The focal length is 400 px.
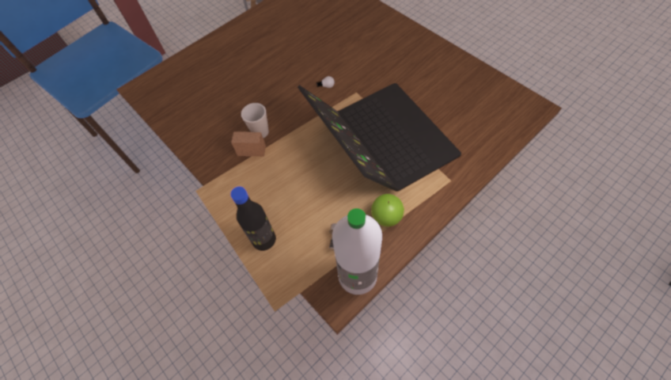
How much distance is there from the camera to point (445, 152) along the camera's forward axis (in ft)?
3.407

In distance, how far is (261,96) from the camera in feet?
3.895

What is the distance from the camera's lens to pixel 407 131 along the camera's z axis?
1.079m

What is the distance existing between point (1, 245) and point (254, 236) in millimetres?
1683

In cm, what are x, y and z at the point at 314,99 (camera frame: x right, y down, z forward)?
(-5.2, -22.5, 98.4)

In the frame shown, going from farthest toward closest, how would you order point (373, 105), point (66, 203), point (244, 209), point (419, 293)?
point (66, 203) > point (419, 293) > point (373, 105) > point (244, 209)

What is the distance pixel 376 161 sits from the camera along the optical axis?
1.034 metres

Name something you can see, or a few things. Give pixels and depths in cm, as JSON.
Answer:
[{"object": "laptop", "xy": [387, 137], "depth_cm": 107.1}, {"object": "box", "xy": [248, 144], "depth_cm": 103.2}, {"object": "bottle", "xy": [253, 220], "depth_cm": 81.5}]

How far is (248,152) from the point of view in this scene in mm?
1064

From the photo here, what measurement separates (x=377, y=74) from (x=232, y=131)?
1.533 ft

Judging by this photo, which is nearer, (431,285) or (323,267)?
(323,267)

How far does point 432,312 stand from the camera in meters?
1.579

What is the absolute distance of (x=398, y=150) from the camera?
1049 mm

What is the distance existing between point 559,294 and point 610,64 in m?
1.396

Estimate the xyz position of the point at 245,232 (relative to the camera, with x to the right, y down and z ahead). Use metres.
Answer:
(-0.195, 0.092, 0.857)

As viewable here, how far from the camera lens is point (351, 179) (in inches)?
40.46

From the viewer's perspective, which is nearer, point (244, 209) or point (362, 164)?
point (244, 209)

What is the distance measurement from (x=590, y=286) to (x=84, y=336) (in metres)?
2.061
